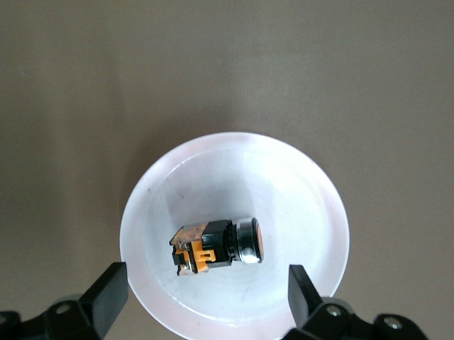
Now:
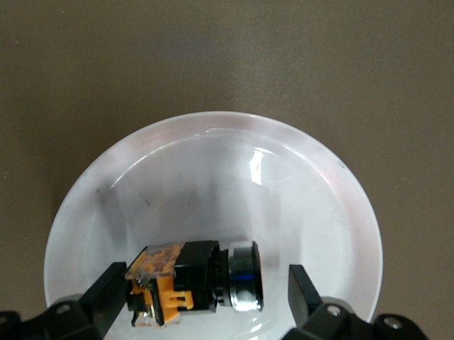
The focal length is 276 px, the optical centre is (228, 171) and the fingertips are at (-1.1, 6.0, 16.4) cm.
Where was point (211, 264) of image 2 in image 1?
[225, 233]
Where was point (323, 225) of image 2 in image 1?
[306, 206]
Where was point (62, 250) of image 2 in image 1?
[129, 230]
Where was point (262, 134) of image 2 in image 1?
[257, 145]
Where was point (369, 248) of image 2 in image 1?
[340, 221]
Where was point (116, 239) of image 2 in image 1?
[162, 221]
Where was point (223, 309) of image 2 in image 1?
[236, 263]
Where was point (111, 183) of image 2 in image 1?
[157, 184]
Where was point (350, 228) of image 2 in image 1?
[326, 207]
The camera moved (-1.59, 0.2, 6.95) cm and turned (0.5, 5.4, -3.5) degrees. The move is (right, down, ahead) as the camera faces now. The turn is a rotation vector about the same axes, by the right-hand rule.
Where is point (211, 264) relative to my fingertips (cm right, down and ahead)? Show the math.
In image 1: (225, 233)
Lens distortion: small
Without the rotation = (225, 233) rotated by (-0.5, -5.4, 3.5) degrees = (195, 235)
Disparity in y = 235 - 264 = -29 px
Pixels from centre = 235 - 171 = 64 px
Depth = (focal length · move down - pixels from centre · move ahead) / disparity = (276 · 0.2 - 64 · 6.95) / (-29) = (55.2 - 444.8) / (-29) = -389.6 / (-29) = 13.4 cm
Right of the camera = (x - centre x) · depth / focal length = (211 - 228) · 13.4 / 276 = -0.8 cm
Down from the camera = (y - centre y) · depth / focal length = (264 - 171) · 13.4 / 276 = 4.5 cm
Offset = (right, down, depth) - fingertips = (-0.8, 4.5, 13.4) - (-1.1, 6.0, 16.4) = (0.3, -1.5, -3.0) cm
Would closing now pinch that exact spot? maybe
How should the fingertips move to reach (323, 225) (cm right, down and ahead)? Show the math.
In image 1: (306, 206)
Lens distortion: small
Without the rotation = (306, 206) rotated by (-0.5, -5.4, 3.5) degrees = (276, 211)
Disparity in x = 276 - 323 = -47 px
Pixels from centre = 276 - 228 = 48 px
Depth = (focal length · move right - pixels from centre · move ahead) / disparity = (276 · (-1.59) - 48 · 6.95) / (-47) = (-438.84 - 333.6) / (-47) = -772.44 / (-47) = 16.4 cm
Right of the camera = (x - centre x) · depth / focal length = (323 - 228) · 16.4 / 276 = 5.6 cm
Down from the camera = (y - centre y) · depth / focal length = (225 - 171) · 16.4 / 276 = 3.2 cm
Offset = (right, down, depth) - fingertips = (5.6, 3.2, 16.4) - (-1.1, 6.0, 16.4) = (6.7, -2.8, 0.0) cm
Would closing now pinch that exact spot? no
